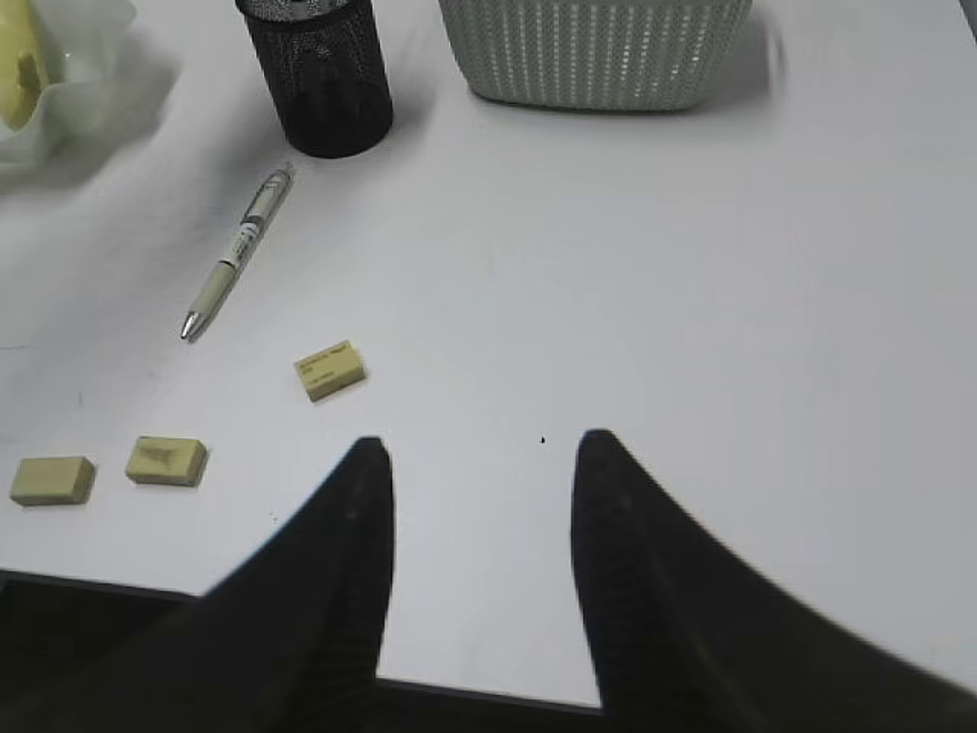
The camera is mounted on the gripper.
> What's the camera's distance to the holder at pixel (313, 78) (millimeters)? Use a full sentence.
The distance from the camera to the holder at pixel (313, 78) is 451 millimeters.
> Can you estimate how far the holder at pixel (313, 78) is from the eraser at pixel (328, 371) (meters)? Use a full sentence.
As the crow flies, the eraser at pixel (328, 371) to the holder at pixel (313, 78) is 0.187 meters.
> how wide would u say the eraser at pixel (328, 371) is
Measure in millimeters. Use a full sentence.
Side to side, the width of the eraser at pixel (328, 371) is about 23 millimeters.
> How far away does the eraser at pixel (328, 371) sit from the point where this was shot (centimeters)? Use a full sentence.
The eraser at pixel (328, 371) sits 38.3 centimeters from the camera.
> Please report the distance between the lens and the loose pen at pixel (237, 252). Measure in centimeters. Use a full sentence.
The loose pen at pixel (237, 252) is at a depth of 43.9 centimeters.
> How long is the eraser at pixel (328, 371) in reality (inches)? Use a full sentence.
The estimate for the length of the eraser at pixel (328, 371) is 1.3 inches.
